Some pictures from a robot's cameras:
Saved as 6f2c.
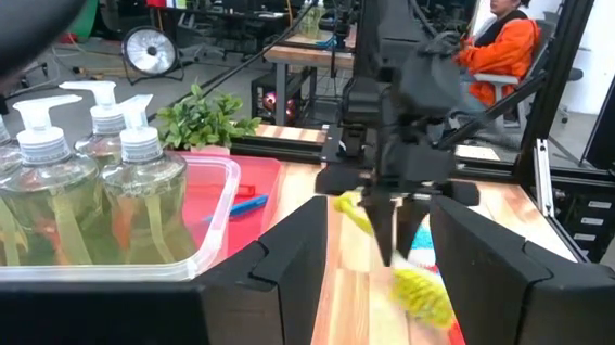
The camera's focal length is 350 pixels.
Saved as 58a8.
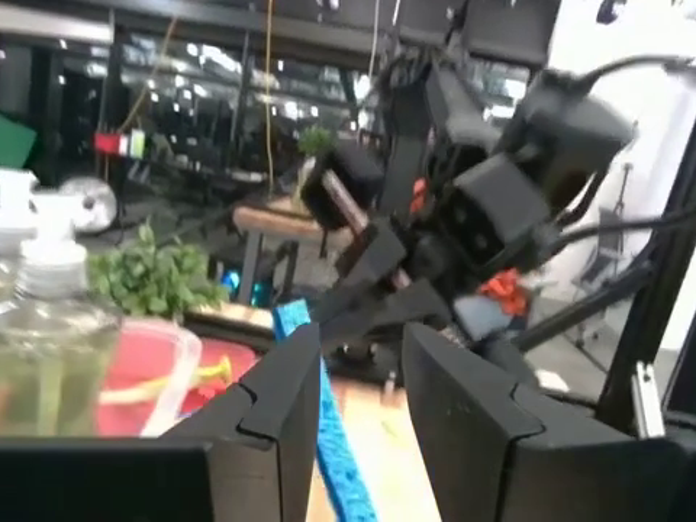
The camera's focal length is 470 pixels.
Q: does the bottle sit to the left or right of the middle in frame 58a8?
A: left
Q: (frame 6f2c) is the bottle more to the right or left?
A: left
